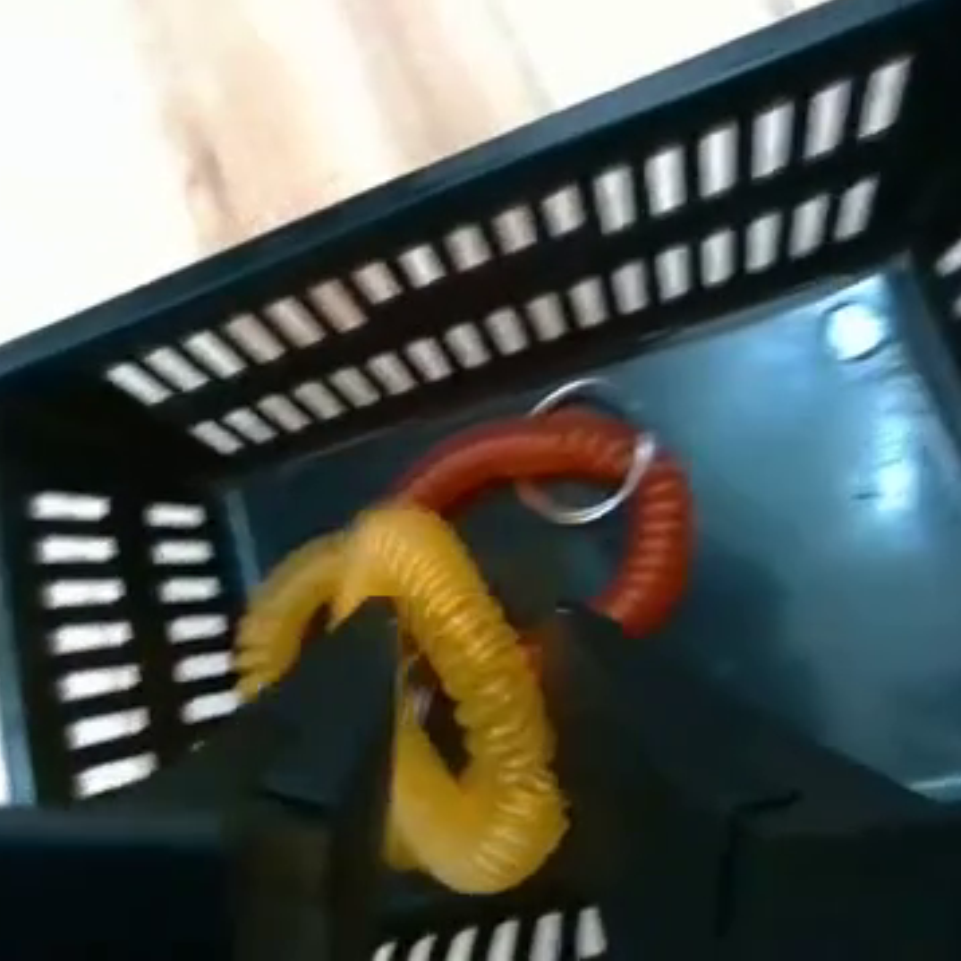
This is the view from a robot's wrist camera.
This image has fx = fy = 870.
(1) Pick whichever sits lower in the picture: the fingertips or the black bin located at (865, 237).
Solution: the fingertips
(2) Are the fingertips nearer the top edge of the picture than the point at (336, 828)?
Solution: yes
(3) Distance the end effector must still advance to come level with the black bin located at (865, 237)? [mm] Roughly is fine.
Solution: 44mm
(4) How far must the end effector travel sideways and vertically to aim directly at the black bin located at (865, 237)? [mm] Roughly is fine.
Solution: 64mm right / 44mm up
